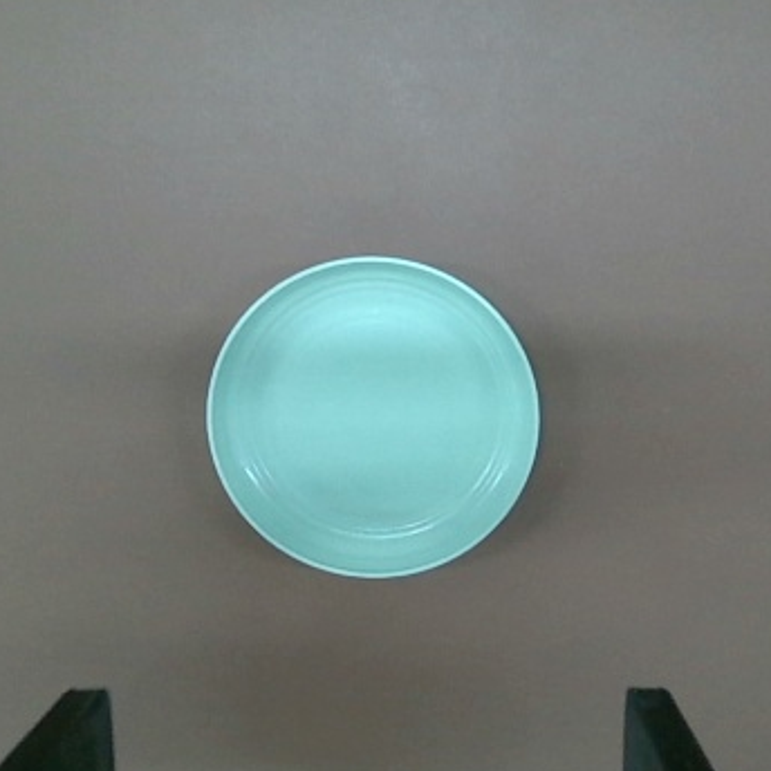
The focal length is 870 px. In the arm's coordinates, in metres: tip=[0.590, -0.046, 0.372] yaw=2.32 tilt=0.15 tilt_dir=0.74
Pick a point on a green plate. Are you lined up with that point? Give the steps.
Green plate: at (370, 415)
Where the gripper would land: (408, 337)
Offset right in the image ≈ -0.024 m
Offset up in the image ≈ -0.048 m
Image right, in the arm's axes = (cos(yaw), sin(yaw)) = (cos(2.32), sin(2.32)) = (-0.681, 0.732)
Image up, in the arm's axes = (-sin(yaw), cos(yaw)) = (-0.732, -0.681)
Move = offset right × image right + offset up × image up = -0.024 × (-0.681, 0.732) + (-0.048) × (-0.732, -0.681) = (0.051, 0.015) m
New position = tip + move = (0.590, -0.046) + (0.051, 0.015) = (0.641, -0.031) m
Distance to move = √(0.051² + 0.015²) = 0.053 m
Lined up (within 0.02 m)? 0.053 ≥ 0.02, so no
